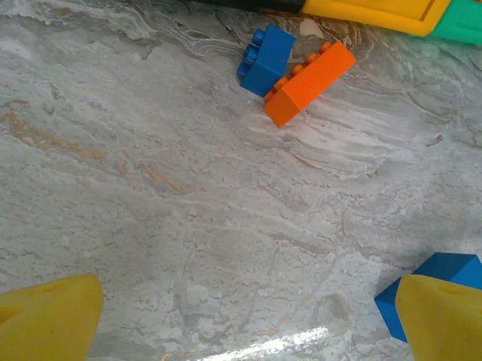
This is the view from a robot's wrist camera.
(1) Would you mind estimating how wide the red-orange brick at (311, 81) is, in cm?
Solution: The red-orange brick at (311, 81) is approximately 2.0 centimetres in width.
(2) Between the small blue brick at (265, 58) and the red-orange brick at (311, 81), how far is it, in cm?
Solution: Taking depth into account, the red-orange brick at (311, 81) and the small blue brick at (265, 58) are 3.3 centimetres apart.
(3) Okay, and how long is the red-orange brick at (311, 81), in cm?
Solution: Physically, the red-orange brick at (311, 81) is about 7.1 centimetres in length.
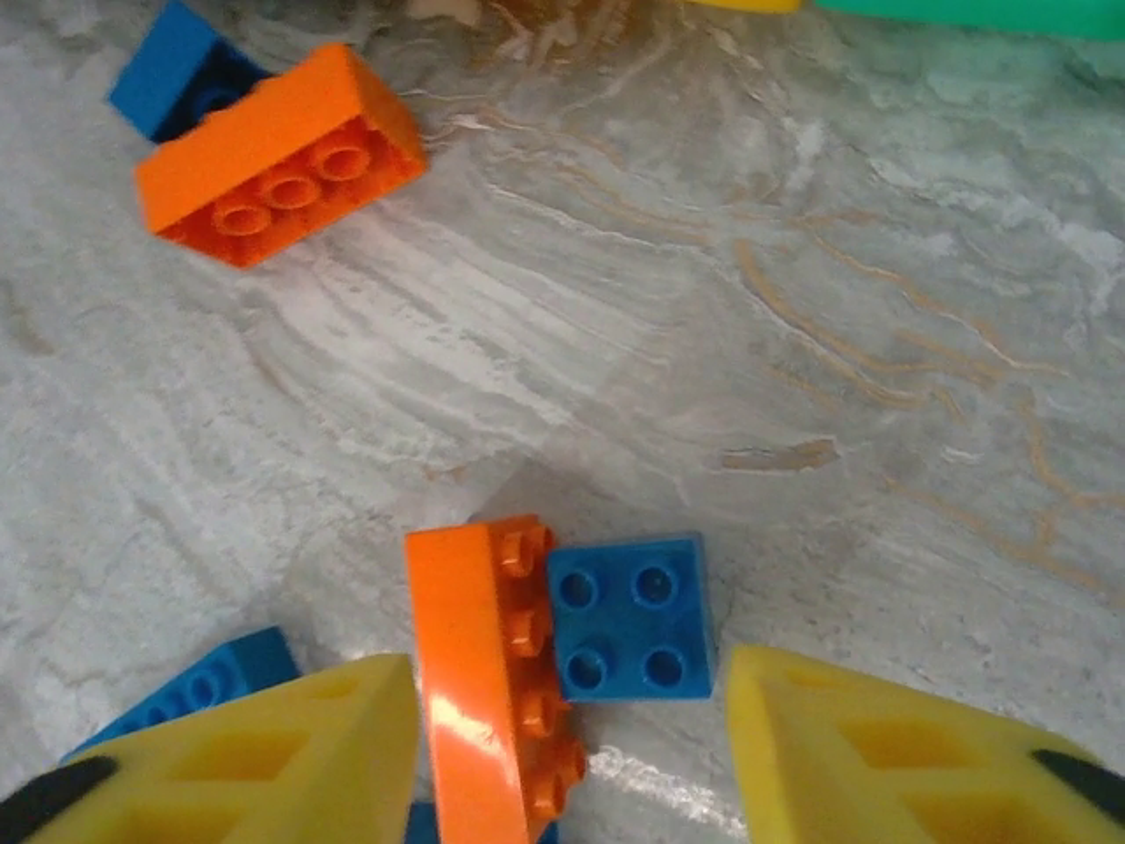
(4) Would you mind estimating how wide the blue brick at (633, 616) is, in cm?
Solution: The blue brick at (633, 616) is approximately 3.2 centimetres in width.
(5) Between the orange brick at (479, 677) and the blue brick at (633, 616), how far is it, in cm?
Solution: Taking depth into account, the blue brick at (633, 616) and the orange brick at (479, 677) are 3.3 centimetres apart.
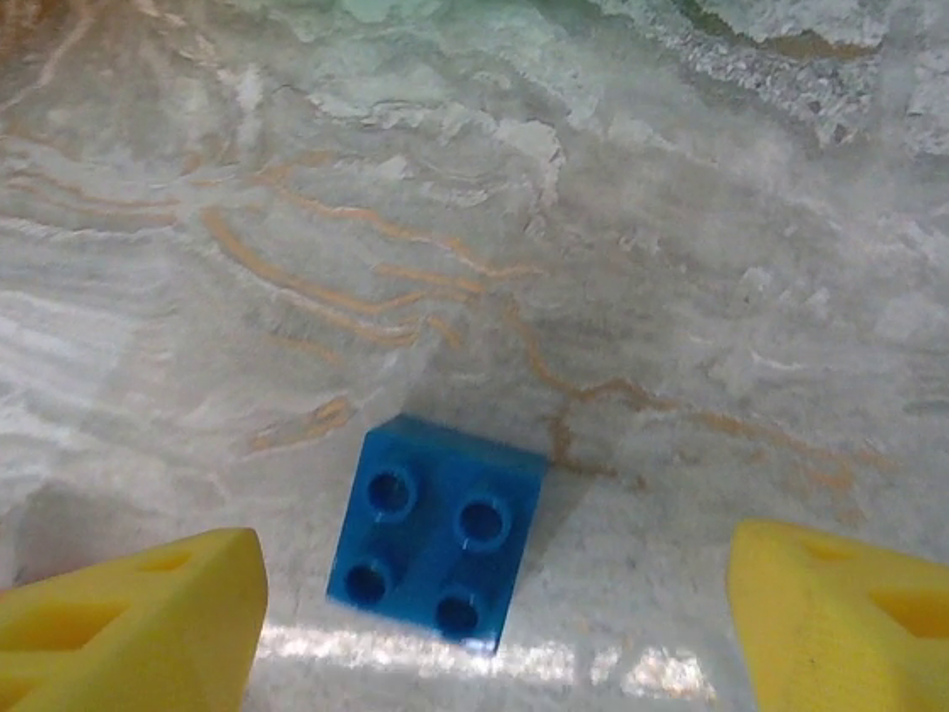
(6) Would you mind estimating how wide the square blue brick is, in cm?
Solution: The square blue brick is approximately 3.1 centimetres in width.
